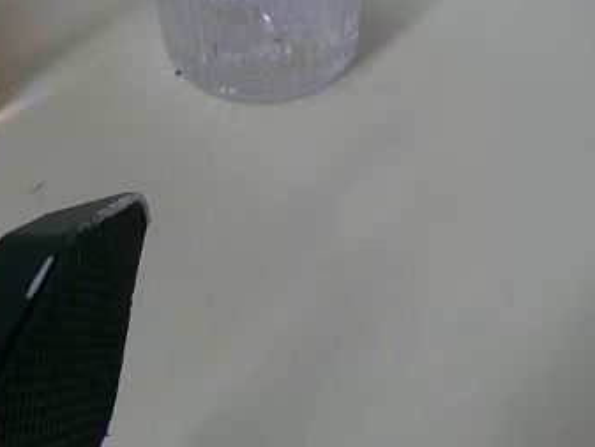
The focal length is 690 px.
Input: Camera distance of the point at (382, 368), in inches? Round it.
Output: Estimated at 7 inches.
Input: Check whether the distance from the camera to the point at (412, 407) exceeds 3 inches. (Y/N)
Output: Y.
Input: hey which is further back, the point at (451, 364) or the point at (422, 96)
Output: The point at (422, 96), it's more distant.
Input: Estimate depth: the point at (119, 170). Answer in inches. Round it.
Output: I'd estimate 8 inches.
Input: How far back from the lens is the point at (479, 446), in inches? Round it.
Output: 6 inches or so.
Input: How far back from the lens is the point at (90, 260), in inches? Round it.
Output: About 3 inches.
